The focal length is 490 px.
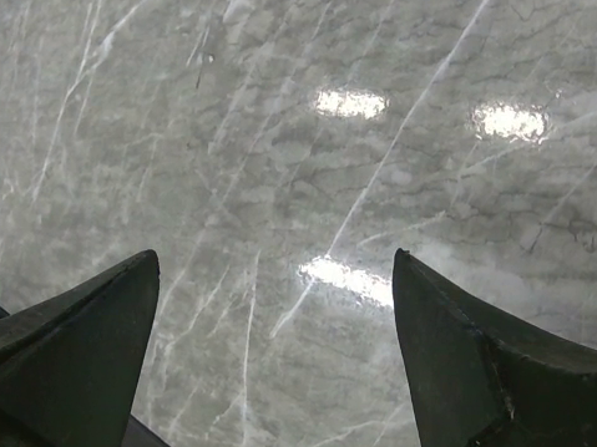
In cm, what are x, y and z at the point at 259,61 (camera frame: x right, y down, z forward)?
(-2.3, -9.4, 28.1)

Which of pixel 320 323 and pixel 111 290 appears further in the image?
pixel 320 323

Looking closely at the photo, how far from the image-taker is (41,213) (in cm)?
43.3

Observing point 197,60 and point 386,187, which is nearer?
point 386,187

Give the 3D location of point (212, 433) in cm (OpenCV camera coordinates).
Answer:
(-5.3, 12.9, 30.5)

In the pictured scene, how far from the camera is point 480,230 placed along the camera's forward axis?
0.21m

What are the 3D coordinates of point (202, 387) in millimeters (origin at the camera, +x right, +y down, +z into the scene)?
(-60, 103, 310)

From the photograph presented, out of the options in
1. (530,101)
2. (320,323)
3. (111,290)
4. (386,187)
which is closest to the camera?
(111,290)

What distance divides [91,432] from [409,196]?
0.548 feet

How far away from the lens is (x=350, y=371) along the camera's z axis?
247 mm

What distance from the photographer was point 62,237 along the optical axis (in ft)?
1.35

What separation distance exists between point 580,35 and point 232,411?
0.26 metres

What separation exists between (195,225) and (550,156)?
0.21m

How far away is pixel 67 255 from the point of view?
0.41 m

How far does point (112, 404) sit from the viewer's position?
113 millimetres

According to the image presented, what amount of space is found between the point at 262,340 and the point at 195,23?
206mm

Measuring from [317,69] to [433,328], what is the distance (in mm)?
185

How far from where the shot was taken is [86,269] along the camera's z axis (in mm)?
389

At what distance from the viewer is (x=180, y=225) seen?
32.2 centimetres

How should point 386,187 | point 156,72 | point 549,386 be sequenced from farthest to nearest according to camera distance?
point 156,72 → point 386,187 → point 549,386

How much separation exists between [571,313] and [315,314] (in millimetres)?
119

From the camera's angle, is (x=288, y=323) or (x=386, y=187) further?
(x=288, y=323)

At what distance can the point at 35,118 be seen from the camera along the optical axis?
1.446 ft
